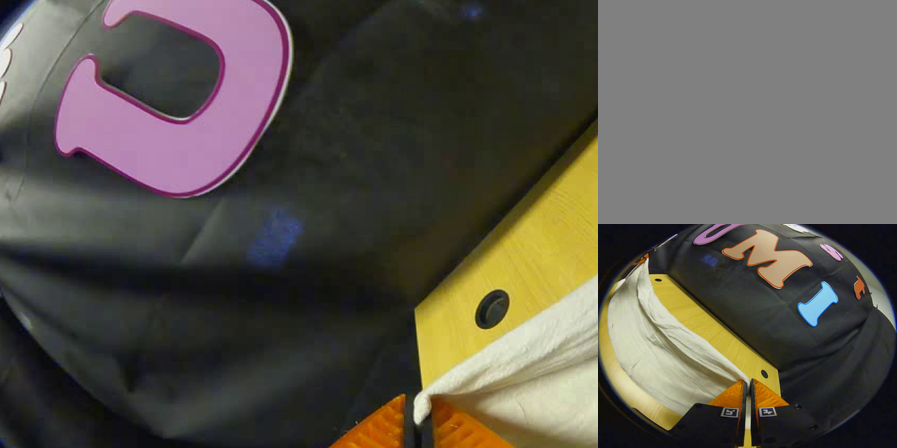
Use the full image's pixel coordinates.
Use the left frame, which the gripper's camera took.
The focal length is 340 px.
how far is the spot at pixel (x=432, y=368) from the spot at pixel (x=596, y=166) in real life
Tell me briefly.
My estimate is 37.2 centimetres.
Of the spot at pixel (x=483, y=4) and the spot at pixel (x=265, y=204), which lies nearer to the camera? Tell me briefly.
The spot at pixel (x=483, y=4) is nearer.
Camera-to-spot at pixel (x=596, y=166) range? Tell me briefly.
About 27.6 centimetres.
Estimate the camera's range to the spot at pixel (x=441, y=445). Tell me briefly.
Roughly 7.5 centimetres from the viewpoint.
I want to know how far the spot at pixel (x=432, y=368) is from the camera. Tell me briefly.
Looks like 39.0 centimetres.
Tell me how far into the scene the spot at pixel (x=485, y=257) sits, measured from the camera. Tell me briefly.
Approximately 40.7 centimetres.
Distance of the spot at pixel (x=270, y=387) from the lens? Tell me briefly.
Its depth is about 52.7 centimetres.
